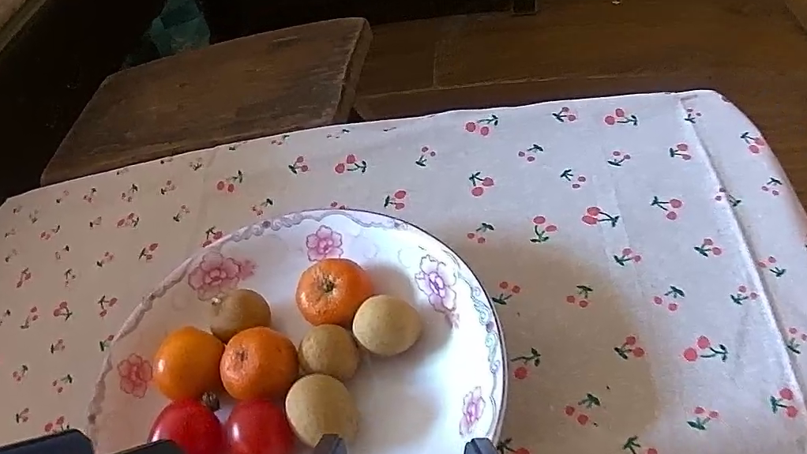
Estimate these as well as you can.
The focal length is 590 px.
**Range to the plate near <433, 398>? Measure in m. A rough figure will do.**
The distance from the camera to the plate near <433, 398> is 0.24 meters.

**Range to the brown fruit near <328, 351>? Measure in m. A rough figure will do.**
The distance from the camera to the brown fruit near <328, 351> is 0.24 meters.

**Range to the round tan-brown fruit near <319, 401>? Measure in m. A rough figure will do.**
The distance from the camera to the round tan-brown fruit near <319, 401> is 0.23 meters.

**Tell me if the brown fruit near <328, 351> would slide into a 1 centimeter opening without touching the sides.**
No

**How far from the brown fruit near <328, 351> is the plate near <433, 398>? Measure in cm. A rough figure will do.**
The estimated distance from the brown fruit near <328, 351> to the plate near <433, 398> is 5 centimeters.

